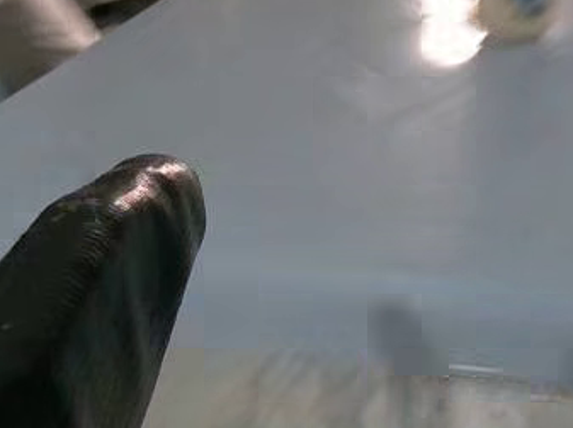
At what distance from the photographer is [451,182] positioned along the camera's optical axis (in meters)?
0.291

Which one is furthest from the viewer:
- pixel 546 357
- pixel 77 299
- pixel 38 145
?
pixel 38 145

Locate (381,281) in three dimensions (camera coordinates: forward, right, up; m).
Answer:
(0.256, 0.035, -0.024)

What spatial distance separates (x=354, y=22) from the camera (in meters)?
0.483

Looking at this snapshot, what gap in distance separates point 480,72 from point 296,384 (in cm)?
86.1

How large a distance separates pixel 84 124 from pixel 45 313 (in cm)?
33.2

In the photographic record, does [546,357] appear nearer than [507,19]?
Yes

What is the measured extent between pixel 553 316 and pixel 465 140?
111mm

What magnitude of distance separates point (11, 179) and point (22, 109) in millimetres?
90

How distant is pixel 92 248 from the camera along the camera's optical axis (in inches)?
2.93

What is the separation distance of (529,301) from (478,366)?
3.4cm

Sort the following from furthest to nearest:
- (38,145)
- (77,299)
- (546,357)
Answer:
(38,145), (546,357), (77,299)

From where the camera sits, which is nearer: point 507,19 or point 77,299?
point 77,299

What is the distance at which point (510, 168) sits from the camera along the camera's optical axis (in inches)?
11.63

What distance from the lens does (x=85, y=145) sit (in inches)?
14.20

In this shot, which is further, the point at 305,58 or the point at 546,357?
the point at 305,58

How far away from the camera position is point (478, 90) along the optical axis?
367mm

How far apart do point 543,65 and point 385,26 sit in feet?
0.410

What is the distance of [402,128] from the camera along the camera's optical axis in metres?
0.341

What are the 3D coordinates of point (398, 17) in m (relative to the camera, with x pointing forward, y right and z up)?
(0.480, 0.079, 0.140)

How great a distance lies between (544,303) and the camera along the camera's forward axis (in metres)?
0.238

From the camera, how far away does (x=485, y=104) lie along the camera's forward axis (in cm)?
35.3

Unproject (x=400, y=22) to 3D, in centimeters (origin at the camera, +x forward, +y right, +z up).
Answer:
(47.2, 7.9, 13.4)
